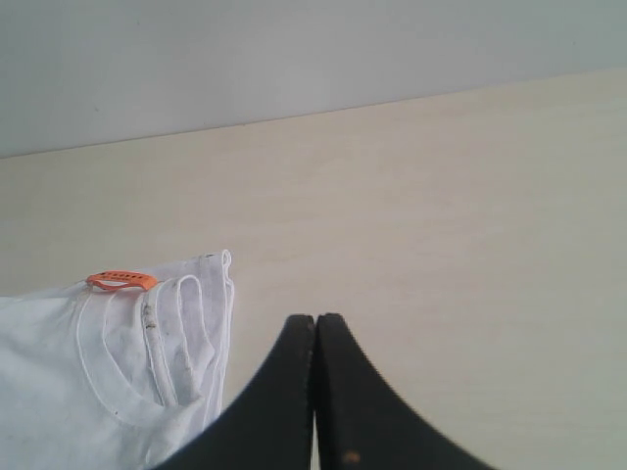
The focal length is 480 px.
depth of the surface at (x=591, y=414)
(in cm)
Roughly 25.7 centimetres.
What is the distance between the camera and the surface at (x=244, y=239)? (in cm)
Around 40.8 centimetres.
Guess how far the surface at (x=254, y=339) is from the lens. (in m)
It's roughly 0.333 metres from the lens.
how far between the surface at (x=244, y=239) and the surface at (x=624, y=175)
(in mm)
roughly 302 millimetres
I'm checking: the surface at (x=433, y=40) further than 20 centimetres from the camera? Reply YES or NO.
YES
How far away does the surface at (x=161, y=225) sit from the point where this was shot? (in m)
Roughly 0.443 metres.
